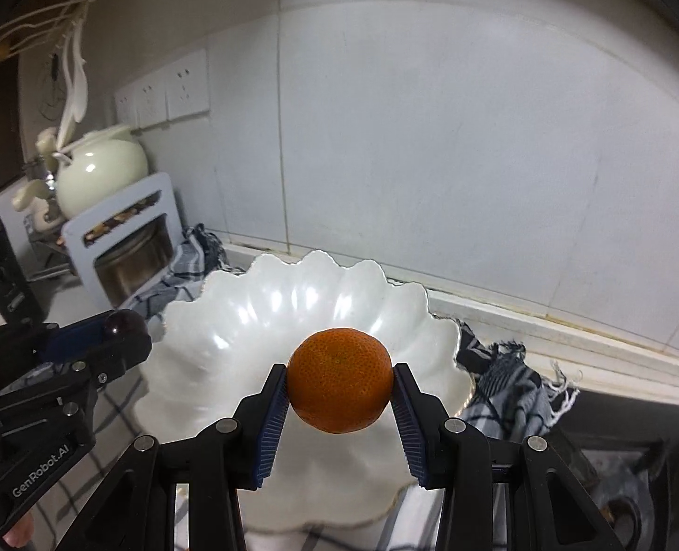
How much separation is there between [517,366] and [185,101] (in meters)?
0.500

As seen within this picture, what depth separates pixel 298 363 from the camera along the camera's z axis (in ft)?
0.343

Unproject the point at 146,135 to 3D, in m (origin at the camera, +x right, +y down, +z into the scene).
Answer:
(-0.312, -0.234, 0.354)

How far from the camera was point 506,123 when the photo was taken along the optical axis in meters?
0.201

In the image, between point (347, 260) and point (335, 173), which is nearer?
point (335, 173)

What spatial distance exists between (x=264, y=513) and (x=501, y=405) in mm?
221

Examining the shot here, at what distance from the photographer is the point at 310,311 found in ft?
1.046

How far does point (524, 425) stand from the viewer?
18.1cm

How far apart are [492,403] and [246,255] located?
351 millimetres

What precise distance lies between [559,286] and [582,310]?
0.054 metres

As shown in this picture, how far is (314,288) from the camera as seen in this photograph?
0.324 metres

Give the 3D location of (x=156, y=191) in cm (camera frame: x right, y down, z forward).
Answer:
(-25.7, -12.2, 33.8)

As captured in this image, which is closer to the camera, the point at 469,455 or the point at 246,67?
the point at 469,455

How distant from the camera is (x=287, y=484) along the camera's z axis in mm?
175

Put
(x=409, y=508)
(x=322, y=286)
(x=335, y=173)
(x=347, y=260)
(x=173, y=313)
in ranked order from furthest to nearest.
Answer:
(x=347, y=260) > (x=322, y=286) > (x=335, y=173) > (x=173, y=313) > (x=409, y=508)

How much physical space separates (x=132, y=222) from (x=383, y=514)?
407mm

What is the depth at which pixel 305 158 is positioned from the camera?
0.297 m

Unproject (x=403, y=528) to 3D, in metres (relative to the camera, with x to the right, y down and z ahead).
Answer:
(0.048, 0.186, 0.148)

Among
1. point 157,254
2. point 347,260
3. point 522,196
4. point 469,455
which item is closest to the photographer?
point 469,455

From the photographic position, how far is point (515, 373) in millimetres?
221

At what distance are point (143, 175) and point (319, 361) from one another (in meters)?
0.401

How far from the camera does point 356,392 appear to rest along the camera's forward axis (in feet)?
0.309
